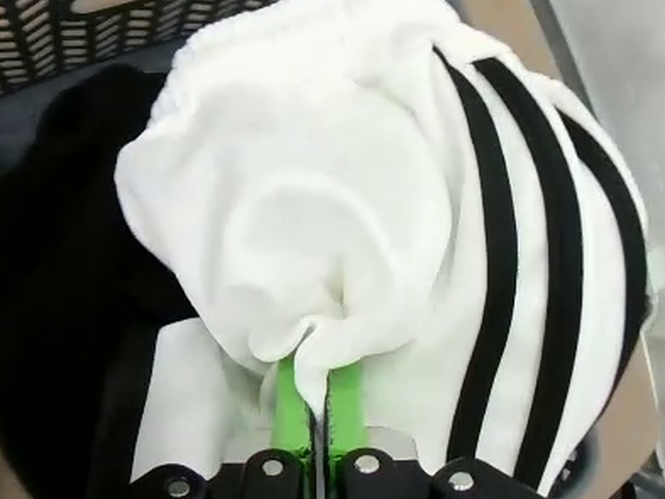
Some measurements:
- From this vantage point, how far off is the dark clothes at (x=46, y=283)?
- 15.1 centimeters
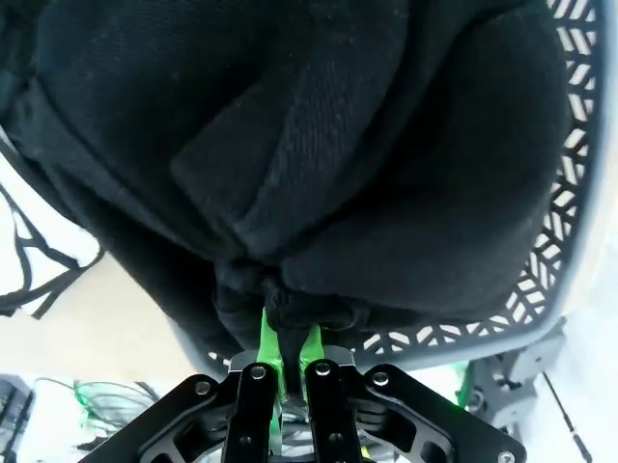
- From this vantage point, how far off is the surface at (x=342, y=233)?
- 10.6 centimeters
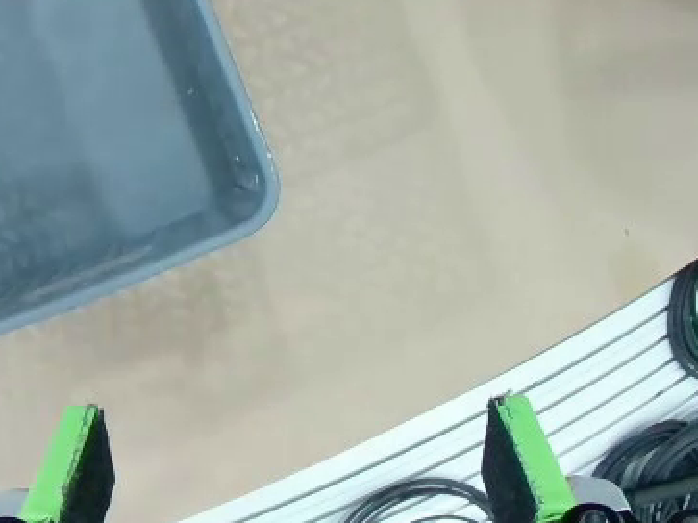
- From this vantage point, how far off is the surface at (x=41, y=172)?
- 40.9 centimeters
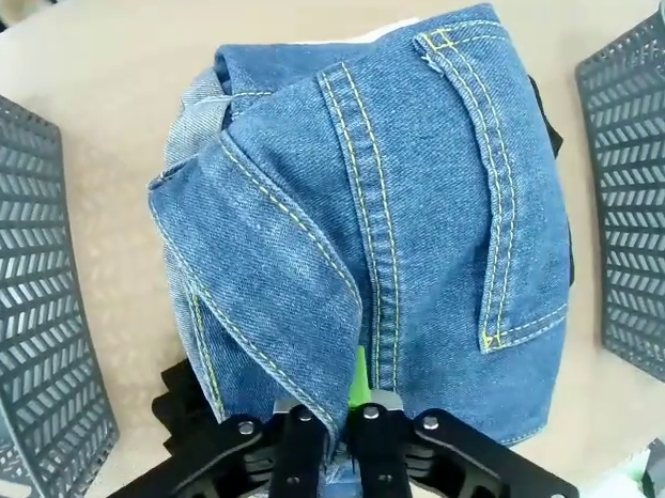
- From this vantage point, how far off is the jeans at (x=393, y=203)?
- 12.4 centimeters
